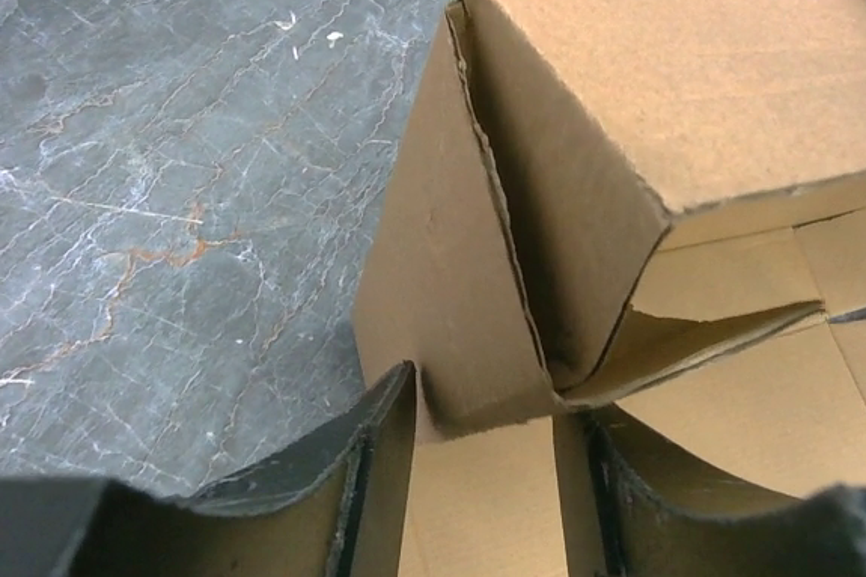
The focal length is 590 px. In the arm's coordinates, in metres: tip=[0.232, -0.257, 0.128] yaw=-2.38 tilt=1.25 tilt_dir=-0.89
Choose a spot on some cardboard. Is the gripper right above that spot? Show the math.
Cardboard: pixel (607, 134)
Spot straight below the gripper: (483, 375)
Error right in the picture ~ -0.005 m (measured in the arm's xy plane; from this camera angle, the point appears right of the landing spot)
Error up in the picture ~ 0.008 m
Picture right, in the arm's axes = (cos(yaw), sin(yaw)) = (cos(-2.38), sin(-2.38)) = (-0.724, -0.690)
Picture up, in the arm's axes = (-sin(yaw), cos(yaw)) = (0.690, -0.724)
Move = error right * picture right + error up * picture up = -0.005 * (-0.724, -0.690) + 0.008 * (0.690, -0.724) = (0.009, -0.002) m
Target = tip + move = (0.232, -0.257) + (0.009, -0.002) = (0.241, -0.259) m
Length of the move = sqrt(0.009**2 + (-0.002)**2) = 0.009 m
Lined up (within 0.02 m)? 0.009 < 0.02, so yes
